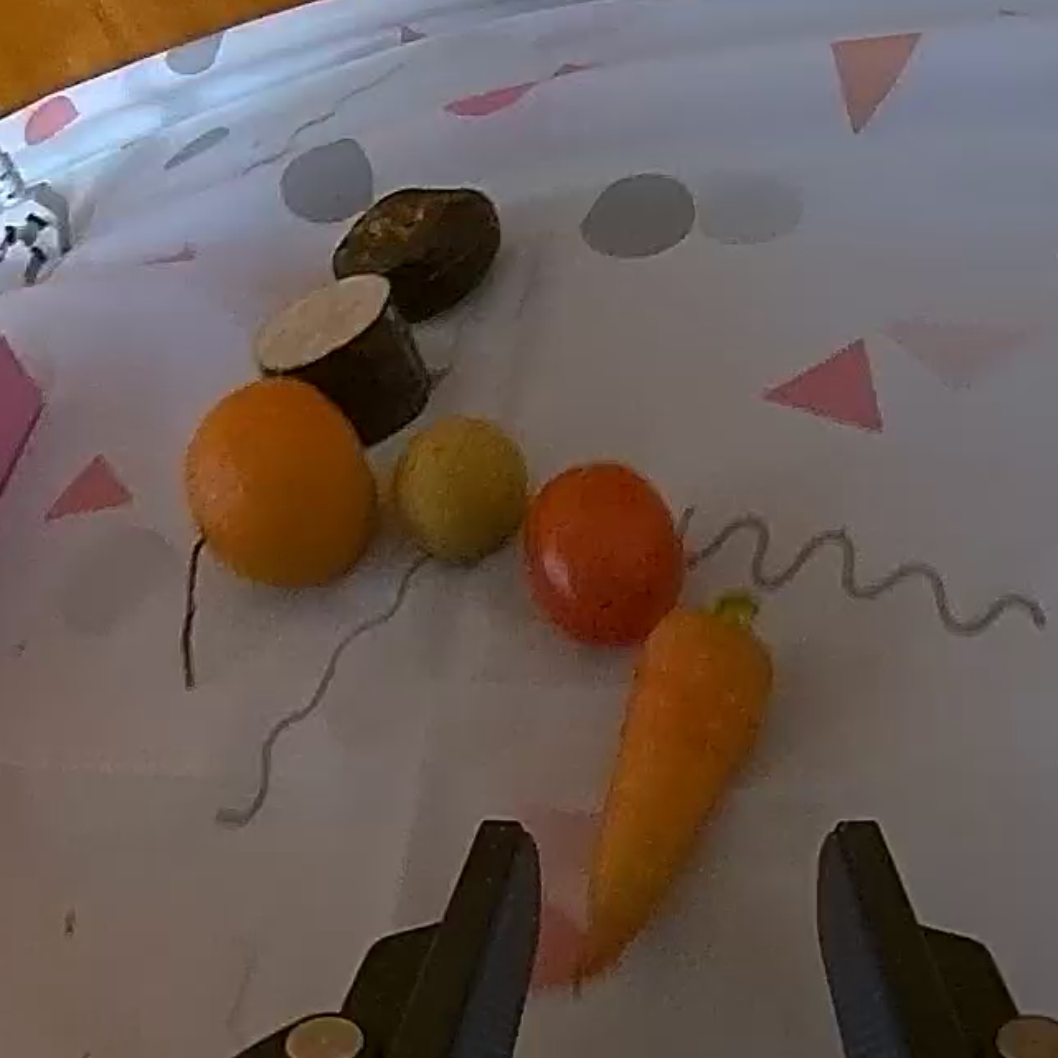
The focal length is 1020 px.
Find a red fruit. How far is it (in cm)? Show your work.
Position in the image: (601, 538)
Edges: (594, 462), (612, 645)
Apparent size = √((612 − 594)² + (645 − 462)²) = 184 px
True size ≈ 3.0 cm
Distance = focal length × true size / apparent size = 1020 × 3.0 / 184 = 16.6 cm
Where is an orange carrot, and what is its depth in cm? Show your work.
Position in the image: (702, 674)
Edges: (643, 926), (722, 597)
Apparent size = √((722 − 643)² + (926 − 597)²) = 338 px
True size ≈ 5.0 cm
Distance = focal length × true size / apparent size = 1020 × 5.0 / 338 = 15.1 cm
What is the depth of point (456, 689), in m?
0.174
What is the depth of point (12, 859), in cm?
16.3
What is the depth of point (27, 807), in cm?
17.0
